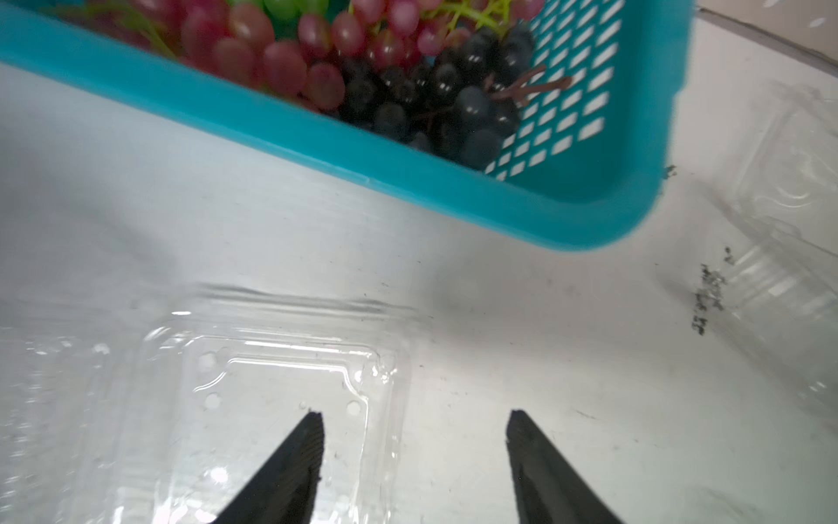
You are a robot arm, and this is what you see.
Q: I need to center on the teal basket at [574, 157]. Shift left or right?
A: Right
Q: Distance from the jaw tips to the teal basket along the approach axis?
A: Approx. 5.8 cm
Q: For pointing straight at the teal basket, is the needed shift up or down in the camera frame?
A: Up
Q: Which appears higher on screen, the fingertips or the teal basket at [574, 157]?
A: The teal basket at [574, 157]
